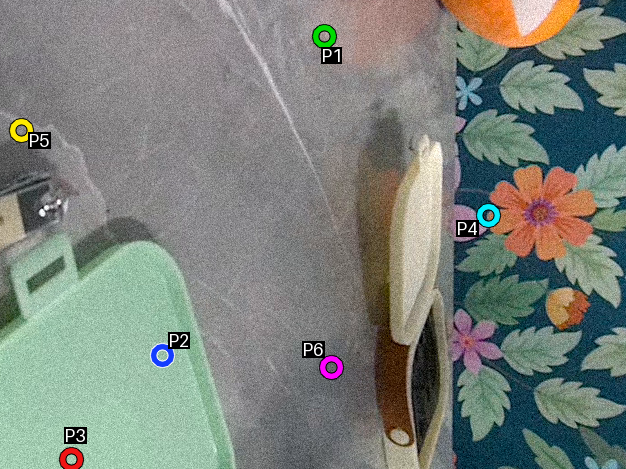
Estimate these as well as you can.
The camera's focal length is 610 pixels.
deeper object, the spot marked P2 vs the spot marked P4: The spot marked P4
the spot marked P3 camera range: 16.2 cm
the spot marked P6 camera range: 35.9 cm
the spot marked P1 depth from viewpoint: 33.0 cm
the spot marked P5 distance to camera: 14.0 cm
